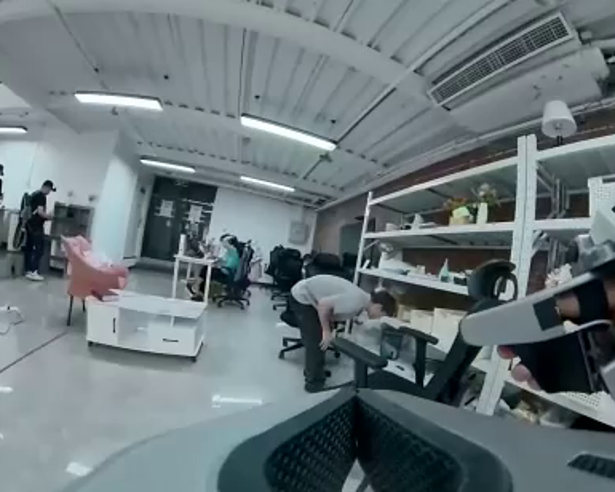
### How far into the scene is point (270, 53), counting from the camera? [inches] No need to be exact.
83 inches

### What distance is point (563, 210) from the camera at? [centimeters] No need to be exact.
115 centimeters

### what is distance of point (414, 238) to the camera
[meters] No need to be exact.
2.20 meters

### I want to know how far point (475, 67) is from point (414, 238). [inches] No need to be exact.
62 inches

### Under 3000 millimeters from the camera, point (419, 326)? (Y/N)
Y

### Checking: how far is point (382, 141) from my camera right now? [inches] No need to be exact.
131 inches

